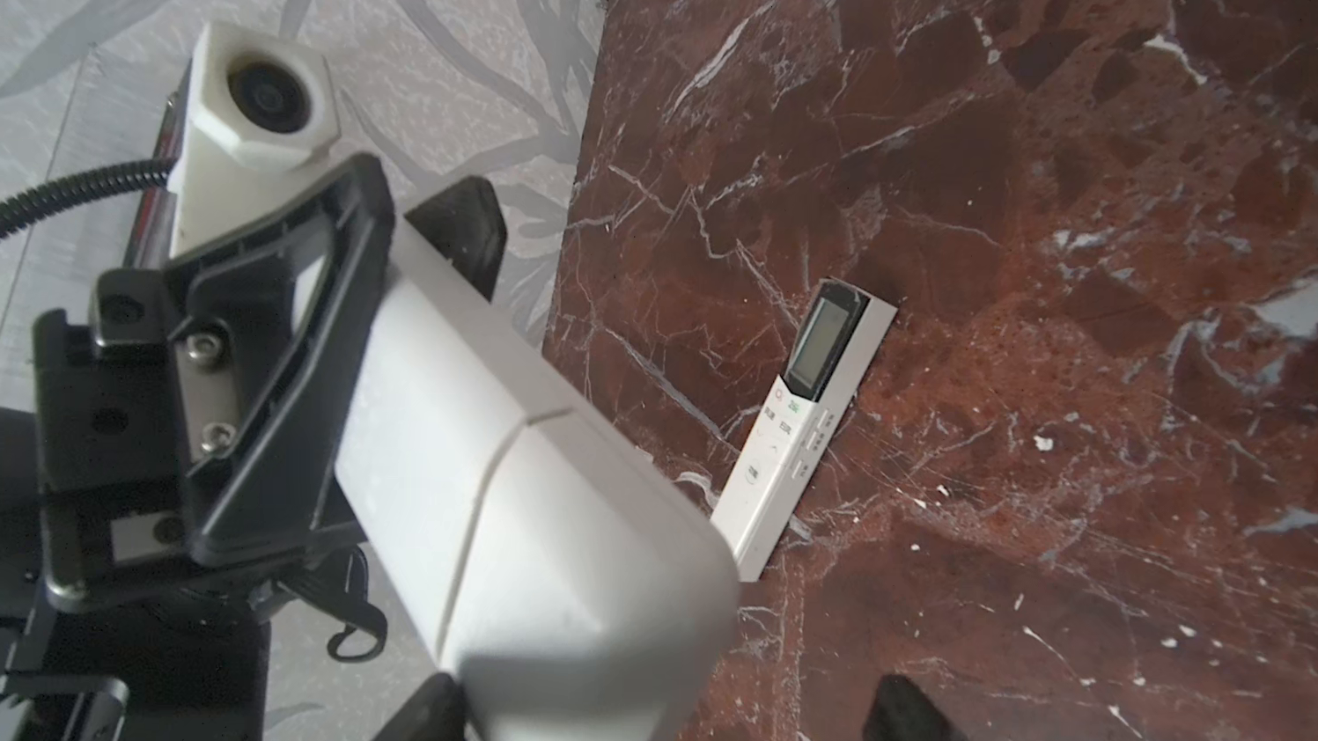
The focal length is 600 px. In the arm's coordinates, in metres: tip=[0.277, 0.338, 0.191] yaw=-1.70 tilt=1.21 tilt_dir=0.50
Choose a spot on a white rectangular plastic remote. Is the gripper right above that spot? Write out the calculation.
White rectangular plastic remote: at (848, 322)
Going straight down, the gripper lands at: (651, 701)
Offset right in the picture ≈ -0.065 m, ignoring height (the point only appears right of the landing spot because of the viewpoint)
Offset up in the picture ≈ 0.129 m
Picture right, in the arm's axes = (cos(yaw), sin(yaw)) = (cos(-1.70), sin(-1.70)) = (-0.129, -0.992)
Picture up, in the arm's axes = (-sin(yaw), cos(yaw)) = (0.992, -0.129)
Move = offset right * picture right + offset up * picture up = -0.065 * (-0.129, -0.992) + 0.129 * (0.992, -0.129) = (0.136, 0.048) m
Target = tip + move = (0.277, 0.338) + (0.136, 0.048) = (0.413, 0.386) m
Length of the move = sqrt(0.136^2 + 0.048^2) = 0.144 m
Lined up (within 0.02 m)? 0.144 >= 0.02, so no
